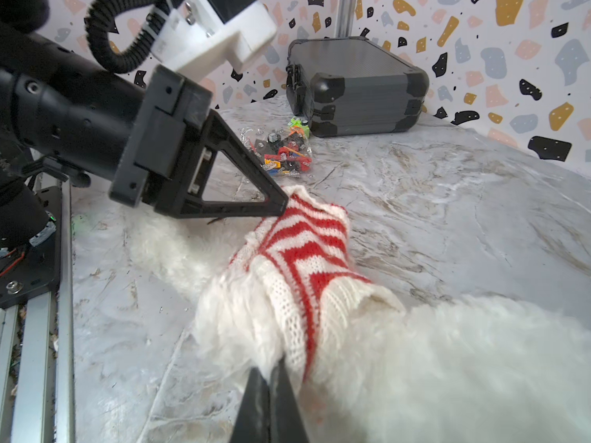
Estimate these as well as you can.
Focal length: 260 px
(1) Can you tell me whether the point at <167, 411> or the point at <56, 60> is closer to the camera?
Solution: The point at <56, 60>.
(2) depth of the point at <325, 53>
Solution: 59.9 cm.
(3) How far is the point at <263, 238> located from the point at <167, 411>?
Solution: 15.5 cm.
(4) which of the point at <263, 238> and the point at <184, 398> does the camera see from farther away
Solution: The point at <184, 398>.
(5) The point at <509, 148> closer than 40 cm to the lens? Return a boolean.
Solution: False
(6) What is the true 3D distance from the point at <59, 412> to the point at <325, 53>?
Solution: 68.7 cm.
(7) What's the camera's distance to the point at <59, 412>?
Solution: 19.2 cm.
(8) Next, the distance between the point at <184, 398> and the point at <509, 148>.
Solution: 62.2 cm.
